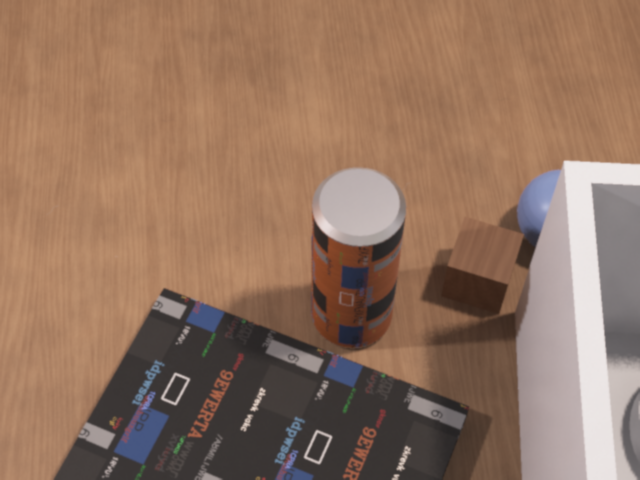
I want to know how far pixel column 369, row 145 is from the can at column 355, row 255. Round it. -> 20 cm
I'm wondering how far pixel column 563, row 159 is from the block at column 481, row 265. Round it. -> 14 cm
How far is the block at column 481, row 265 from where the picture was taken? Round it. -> 73 cm
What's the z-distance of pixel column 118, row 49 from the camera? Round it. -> 87 cm
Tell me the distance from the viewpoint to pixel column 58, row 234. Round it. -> 78 cm
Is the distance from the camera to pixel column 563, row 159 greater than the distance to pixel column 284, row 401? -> yes
